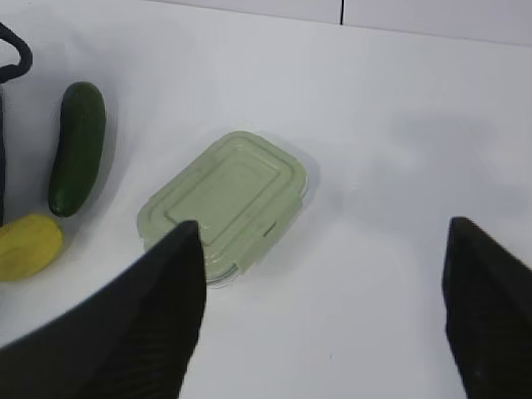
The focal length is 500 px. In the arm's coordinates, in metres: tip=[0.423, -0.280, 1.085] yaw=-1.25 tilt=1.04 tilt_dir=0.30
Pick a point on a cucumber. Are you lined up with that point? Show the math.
Cucumber: pixel (76, 148)
Going straight down, the gripper lands: below the image
Gap right in the image ~ -0.224 m
Gap up in the image ~ 0.240 m
Image right, in the arm's axes = (cos(yaw), sin(yaw)) = (cos(-1.25), sin(-1.25)) = (0.315, -0.949)
Image up, in the arm's axes = (-sin(yaw), cos(yaw)) = (0.949, 0.315)
Move = gap right * image right + gap up * image up = -0.224 * (0.315, -0.949) + 0.240 * (0.949, 0.315) = (0.157, 0.288) m
Target = tip + move = (0.423, -0.280) + (0.157, 0.288) = (0.580, 0.008) m
Length of the move = sqrt(0.157**2 + 0.288**2) = 0.328 m
Lined up (within 0.02 m)? 0.328 >= 0.02, so no
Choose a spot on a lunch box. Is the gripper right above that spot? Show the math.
Lunch box: pixel (226, 201)
Going straight down, the gripper lands: below the image
Gap right in the image ~ -0.068 m
Gap up in the image ~ 0.163 m
Image right, in the arm's axes = (cos(yaw), sin(yaw)) = (cos(-1.25), sin(-1.25)) = (0.315, -0.949)
Image up, in the arm's axes = (-sin(yaw), cos(yaw)) = (0.949, 0.315)
Move = gap right * image right + gap up * image up = -0.068 * (0.315, -0.949) + 0.163 * (0.949, 0.315) = (0.133, 0.116) m
Target = tip + move = (0.423, -0.280) + (0.133, 0.116) = (0.556, -0.164) m
Length of the move = sqrt(0.133**2 + 0.116**2) = 0.176 m
Lined up (within 0.02 m)? 0.176 >= 0.02, so no
